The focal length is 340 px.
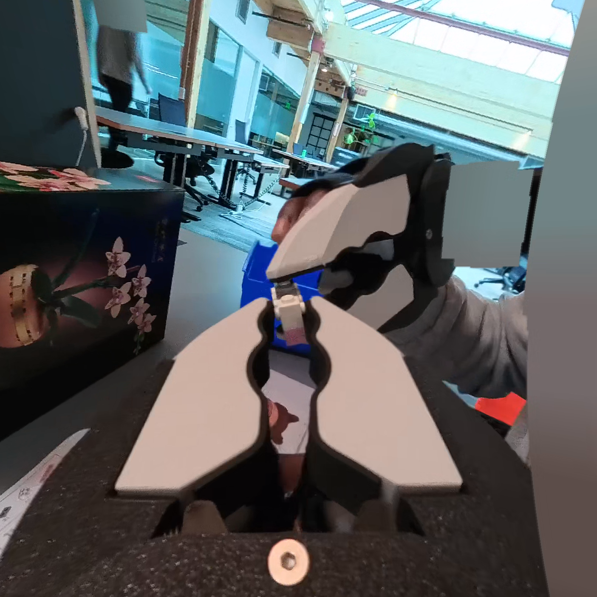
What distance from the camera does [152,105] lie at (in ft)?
15.13

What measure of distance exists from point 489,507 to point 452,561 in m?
0.02

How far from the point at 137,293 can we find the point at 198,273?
327 millimetres

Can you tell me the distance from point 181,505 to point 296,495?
238 millimetres

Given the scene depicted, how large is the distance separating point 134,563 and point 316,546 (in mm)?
27

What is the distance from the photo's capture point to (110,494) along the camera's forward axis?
59mm

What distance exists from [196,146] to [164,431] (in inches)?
132.01

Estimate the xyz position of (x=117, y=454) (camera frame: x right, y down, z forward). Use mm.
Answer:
(-37, 32, 66)

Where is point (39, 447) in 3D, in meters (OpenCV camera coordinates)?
(-0.206, 0.119, 0.255)

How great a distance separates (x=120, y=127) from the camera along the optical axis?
2087 millimetres

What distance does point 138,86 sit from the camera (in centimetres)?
364.6

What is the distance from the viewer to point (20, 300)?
228 millimetres

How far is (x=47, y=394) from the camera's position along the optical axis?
0.918 feet

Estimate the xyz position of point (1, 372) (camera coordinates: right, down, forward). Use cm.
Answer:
(-21.0, 5.4, 23.2)

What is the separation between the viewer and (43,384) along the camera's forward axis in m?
0.27

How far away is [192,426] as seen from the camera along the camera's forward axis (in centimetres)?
7.3

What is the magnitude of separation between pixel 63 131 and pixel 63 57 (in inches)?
2.69

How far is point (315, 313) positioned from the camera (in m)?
0.12
